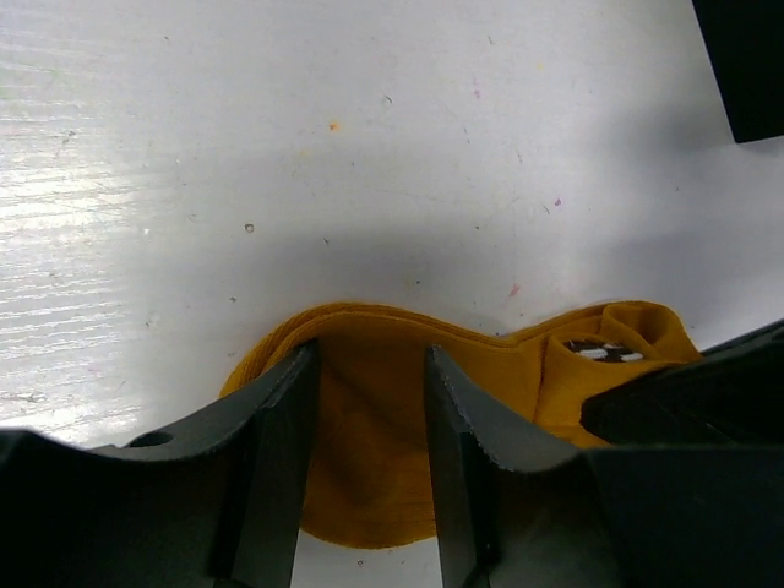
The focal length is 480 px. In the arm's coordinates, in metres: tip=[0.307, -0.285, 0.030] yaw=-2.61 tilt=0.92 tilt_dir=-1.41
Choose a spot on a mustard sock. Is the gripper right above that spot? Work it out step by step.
Mustard sock: at (369, 499)
Going straight down, the gripper lands at: (355, 348)
Offset right in the picture ≈ 0.005 m
Offset up in the picture ≈ -0.053 m
Picture right, in the arm's axes = (cos(yaw), sin(yaw)) = (cos(-2.61), sin(-2.61)) = (-0.862, -0.507)
Picture up, in the arm's axes = (-sin(yaw), cos(yaw)) = (0.507, -0.862)
Move = offset right · picture right + offset up · picture up = 0.005 · (-0.862, -0.507) + (-0.053) · (0.507, -0.862) = (-0.031, 0.043) m
New position = tip + move = (0.307, -0.285) + (-0.031, 0.043) = (0.276, -0.242) m
Distance to move = √((-0.031)² + 0.043²) = 0.053 m
Lined up (within 0.02 m)? 0.053 ≥ 0.02, so no
